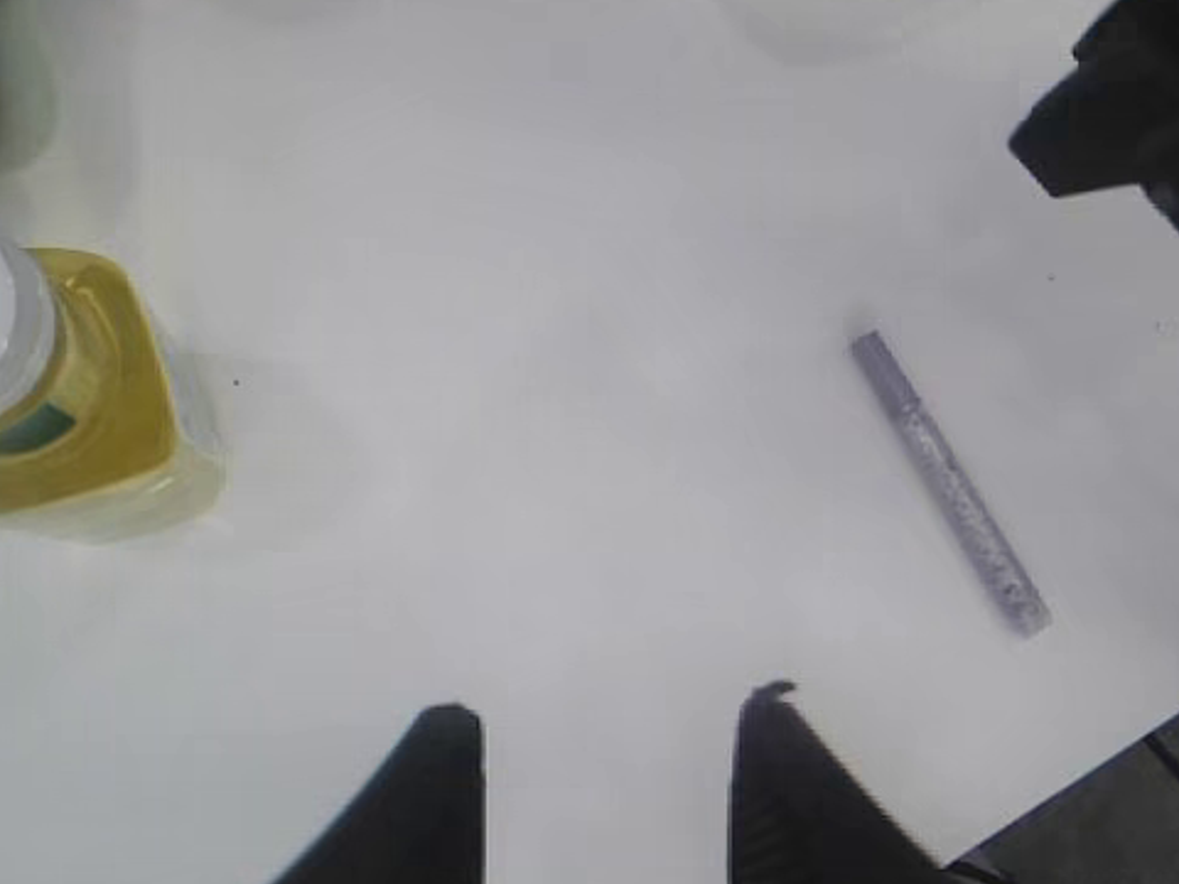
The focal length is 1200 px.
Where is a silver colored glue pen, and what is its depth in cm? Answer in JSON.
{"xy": [993, 561], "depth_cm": 45.6}
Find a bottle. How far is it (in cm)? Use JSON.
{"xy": [38, 403], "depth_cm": 24.1}
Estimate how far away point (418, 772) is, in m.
0.101
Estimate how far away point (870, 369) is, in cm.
45.8
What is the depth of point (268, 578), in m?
0.417
